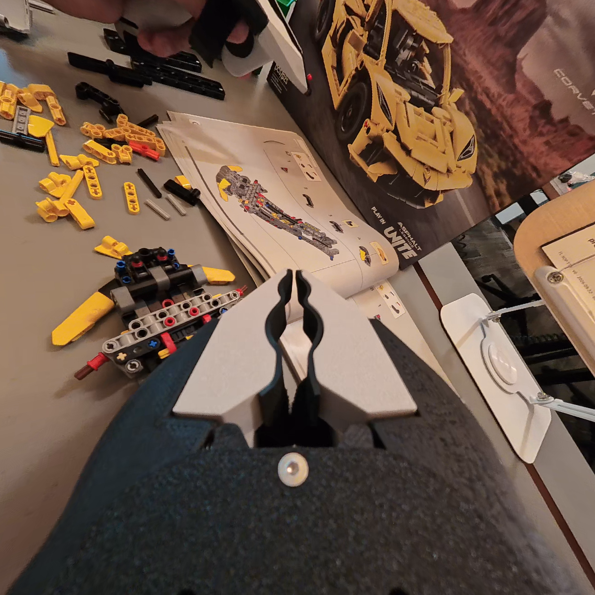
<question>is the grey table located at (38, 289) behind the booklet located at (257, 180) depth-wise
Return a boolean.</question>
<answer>False</answer>
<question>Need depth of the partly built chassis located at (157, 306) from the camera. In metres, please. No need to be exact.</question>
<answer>0.17 metres</answer>
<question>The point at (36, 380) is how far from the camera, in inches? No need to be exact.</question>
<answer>6 inches</answer>
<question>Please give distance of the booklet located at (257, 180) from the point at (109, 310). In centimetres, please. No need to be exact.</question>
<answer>21 centimetres</answer>
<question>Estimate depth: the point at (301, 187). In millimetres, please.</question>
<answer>335 millimetres</answer>
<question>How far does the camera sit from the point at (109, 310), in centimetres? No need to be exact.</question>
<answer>17 centimetres</answer>
